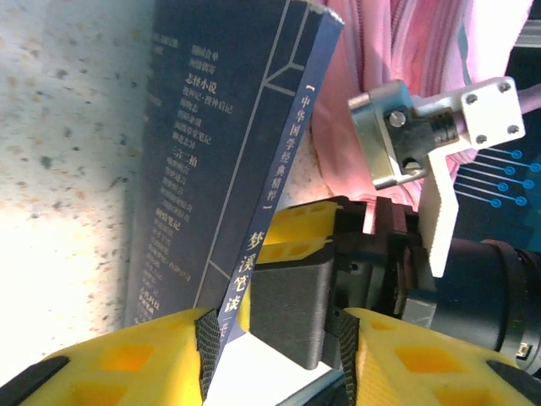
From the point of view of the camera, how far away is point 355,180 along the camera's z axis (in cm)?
22.8

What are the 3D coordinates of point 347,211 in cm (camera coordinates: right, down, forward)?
(4.1, 0.5, 17.9)

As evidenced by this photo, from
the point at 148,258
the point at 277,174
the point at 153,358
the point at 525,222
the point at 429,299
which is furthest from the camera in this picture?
the point at 525,222

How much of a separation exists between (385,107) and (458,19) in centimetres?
10.3

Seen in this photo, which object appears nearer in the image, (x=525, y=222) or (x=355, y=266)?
(x=355, y=266)

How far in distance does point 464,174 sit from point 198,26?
0.783 meters

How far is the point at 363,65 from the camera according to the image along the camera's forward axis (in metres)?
0.177

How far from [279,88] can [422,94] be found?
0.480 ft

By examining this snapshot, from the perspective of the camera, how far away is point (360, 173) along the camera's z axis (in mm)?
221

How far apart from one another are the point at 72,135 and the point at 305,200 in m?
0.166

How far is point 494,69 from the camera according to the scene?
308 mm

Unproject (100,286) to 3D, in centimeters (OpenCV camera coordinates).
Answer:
(-7.2, 3.5, 13.8)

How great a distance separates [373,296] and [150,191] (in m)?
0.098

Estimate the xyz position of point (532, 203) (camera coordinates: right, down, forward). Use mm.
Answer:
(532, 2, 661)

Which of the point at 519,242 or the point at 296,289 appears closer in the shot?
the point at 296,289

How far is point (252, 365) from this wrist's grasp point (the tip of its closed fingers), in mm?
205

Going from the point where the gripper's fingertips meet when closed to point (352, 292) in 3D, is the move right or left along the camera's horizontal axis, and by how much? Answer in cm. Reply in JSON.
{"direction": "right", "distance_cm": 3.3}

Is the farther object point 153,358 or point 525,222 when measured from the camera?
point 525,222

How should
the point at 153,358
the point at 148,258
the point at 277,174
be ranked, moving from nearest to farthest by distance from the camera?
1. the point at 153,358
2. the point at 277,174
3. the point at 148,258

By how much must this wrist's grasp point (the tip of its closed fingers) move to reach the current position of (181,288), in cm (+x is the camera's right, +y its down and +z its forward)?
(-3.4, -0.3, 2.8)

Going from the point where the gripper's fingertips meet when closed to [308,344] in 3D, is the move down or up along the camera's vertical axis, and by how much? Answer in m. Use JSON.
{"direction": "down", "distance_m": 0.029}

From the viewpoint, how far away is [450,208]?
0.409ft

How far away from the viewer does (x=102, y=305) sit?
0.142m

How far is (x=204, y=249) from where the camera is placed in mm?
109

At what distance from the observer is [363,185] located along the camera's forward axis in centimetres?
23.2

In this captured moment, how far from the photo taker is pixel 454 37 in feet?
0.587
